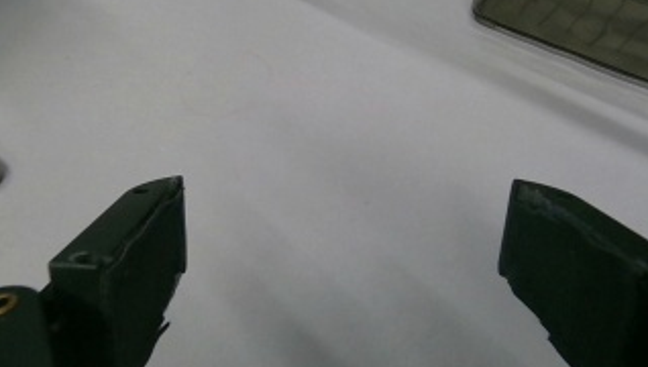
sensor-to-surface at <634, 219> distance (inches)	5
estimated depth of the surface at <188, 31> (inches)	8
excess range of the surface at <76, 13> relative to the surface at <534, 3> (inches)	2
camera depth of the surface at <475, 149> (inches)	6
range the surface at <634, 219> to the surface at <534, 3> (inches)	3
